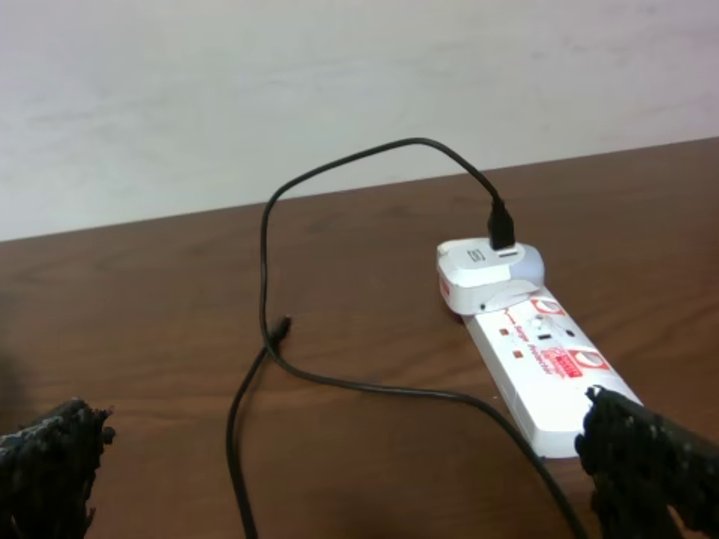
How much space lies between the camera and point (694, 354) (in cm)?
32.0

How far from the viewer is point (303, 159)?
0.573 metres

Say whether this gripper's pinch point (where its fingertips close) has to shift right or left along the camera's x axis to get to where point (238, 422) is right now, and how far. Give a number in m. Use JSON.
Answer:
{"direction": "left", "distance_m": 0.072}

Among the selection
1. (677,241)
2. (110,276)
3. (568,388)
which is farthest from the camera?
(110,276)

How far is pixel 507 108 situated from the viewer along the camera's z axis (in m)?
0.574

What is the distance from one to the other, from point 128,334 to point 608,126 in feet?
1.905

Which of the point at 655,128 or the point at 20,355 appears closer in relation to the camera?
the point at 20,355

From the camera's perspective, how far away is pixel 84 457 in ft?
0.272

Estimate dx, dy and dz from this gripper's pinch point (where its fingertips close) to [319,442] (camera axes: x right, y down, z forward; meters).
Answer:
(-0.018, 0.070, 0.197)

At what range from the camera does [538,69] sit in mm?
556

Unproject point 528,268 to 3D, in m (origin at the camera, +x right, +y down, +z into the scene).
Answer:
(0.114, -0.001, 0.339)

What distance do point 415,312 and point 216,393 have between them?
0.162 m

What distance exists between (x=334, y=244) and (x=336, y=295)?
90 millimetres

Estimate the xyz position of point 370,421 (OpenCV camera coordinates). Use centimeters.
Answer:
(0.6, 9.4, 30.1)

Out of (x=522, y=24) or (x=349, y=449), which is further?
(x=522, y=24)

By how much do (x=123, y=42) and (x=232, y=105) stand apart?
125 millimetres

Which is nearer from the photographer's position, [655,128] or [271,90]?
[271,90]

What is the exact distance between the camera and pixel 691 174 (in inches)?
21.26

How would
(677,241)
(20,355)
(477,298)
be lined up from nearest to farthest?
(477,298) → (20,355) → (677,241)

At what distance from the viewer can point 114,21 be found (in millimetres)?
476

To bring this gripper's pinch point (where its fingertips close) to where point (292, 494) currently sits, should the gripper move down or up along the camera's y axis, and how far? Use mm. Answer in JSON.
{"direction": "down", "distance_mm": 89}

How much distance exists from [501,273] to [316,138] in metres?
0.311

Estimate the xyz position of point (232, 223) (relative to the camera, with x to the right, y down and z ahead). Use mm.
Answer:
(-149, -54, 562)

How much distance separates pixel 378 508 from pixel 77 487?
7.92 inches

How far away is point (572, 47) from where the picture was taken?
548 millimetres

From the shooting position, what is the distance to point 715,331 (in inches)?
13.19

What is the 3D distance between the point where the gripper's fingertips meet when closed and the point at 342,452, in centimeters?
20.3
